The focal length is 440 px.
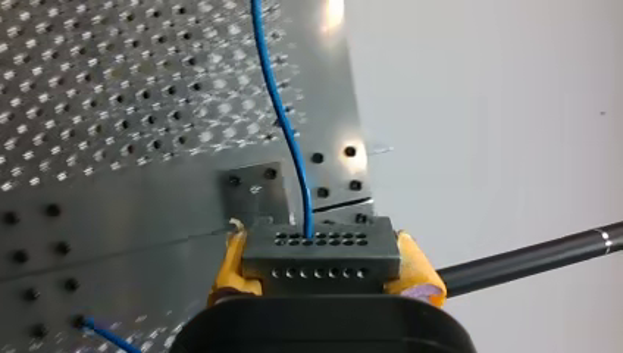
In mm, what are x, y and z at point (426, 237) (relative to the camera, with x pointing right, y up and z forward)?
(115, -49, 450)

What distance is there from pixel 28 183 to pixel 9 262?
0.063 meters

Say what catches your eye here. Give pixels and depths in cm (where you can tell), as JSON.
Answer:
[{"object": "dark rod", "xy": [529, 258], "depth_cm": 46.4}, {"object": "grey connector", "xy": [321, 246]}, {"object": "blue cable", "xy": [284, 125]}]

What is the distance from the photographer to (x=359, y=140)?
1.268 ft

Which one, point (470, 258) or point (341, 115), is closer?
point (341, 115)

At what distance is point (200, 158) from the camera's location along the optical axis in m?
0.362

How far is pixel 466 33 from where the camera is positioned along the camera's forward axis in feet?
1.434

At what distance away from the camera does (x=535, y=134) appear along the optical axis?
46.2cm

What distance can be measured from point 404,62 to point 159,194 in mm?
257

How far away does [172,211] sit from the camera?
361 millimetres

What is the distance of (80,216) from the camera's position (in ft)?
1.141

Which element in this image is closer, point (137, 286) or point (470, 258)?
point (137, 286)

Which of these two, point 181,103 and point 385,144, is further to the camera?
point 385,144

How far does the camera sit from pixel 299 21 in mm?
369

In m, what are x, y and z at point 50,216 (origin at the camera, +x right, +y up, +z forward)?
(-0.203, -0.022, 0.344)

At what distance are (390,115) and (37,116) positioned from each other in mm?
299

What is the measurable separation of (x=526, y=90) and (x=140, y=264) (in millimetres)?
405

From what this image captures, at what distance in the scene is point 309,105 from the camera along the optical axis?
0.376 metres
